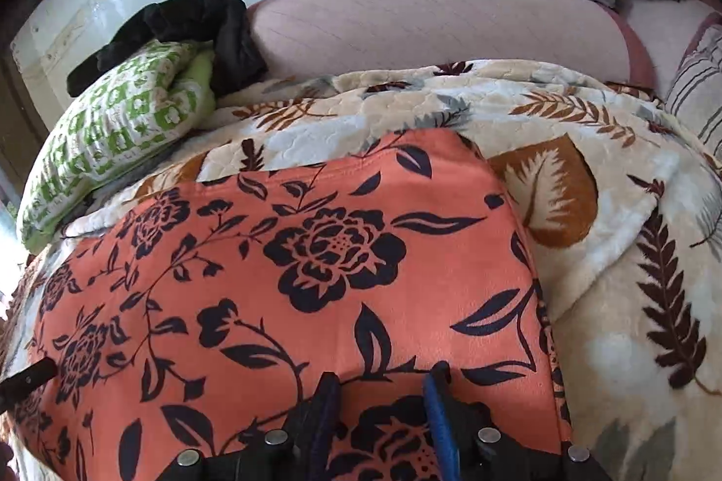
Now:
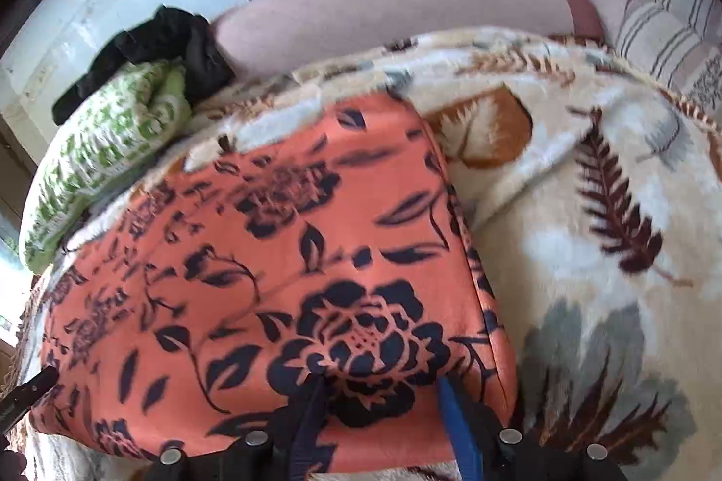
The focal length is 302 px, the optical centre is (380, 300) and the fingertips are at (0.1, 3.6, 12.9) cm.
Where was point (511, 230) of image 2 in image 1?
[576, 334]
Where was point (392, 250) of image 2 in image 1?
[473, 366]
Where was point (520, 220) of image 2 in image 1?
[586, 321]
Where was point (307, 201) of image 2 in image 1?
[361, 268]
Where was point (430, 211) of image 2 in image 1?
[518, 319]
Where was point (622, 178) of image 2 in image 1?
[678, 270]
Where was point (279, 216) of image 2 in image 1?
[324, 281]
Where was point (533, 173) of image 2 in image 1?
[605, 264]
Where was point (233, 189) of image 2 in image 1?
[260, 222]
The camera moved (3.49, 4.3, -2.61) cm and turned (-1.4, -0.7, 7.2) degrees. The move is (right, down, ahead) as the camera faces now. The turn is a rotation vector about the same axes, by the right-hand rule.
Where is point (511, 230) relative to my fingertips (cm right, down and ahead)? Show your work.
Same point in image 1: (576, 334)
Lens distortion: too large to triangulate
Depth by eye ≈ 16.8 cm
Right of the camera ≈ 8.0 cm
Down from the camera ≈ -4.3 cm
From the fingertips = (right, down, depth) − fingertips = (8.0, -4.3, 16.8) − (0.1, 3.6, 12.9) = (7.9, -7.9, 3.9) cm
Would closing now pinch that exact spot? no
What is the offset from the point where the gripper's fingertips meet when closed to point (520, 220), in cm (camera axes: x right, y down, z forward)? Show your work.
Same point in image 1: (586, 321)
Lens distortion: too large to triangulate
Depth by eye ≈ 17.1 cm
Right of the camera ≈ 8.9 cm
Down from the camera ≈ -5.1 cm
From the fingertips = (right, down, depth) − fingertips = (8.9, -5.1, 17.1) − (0.1, 3.6, 12.9) = (8.8, -8.7, 4.2) cm
Would closing now pinch that exact spot? no
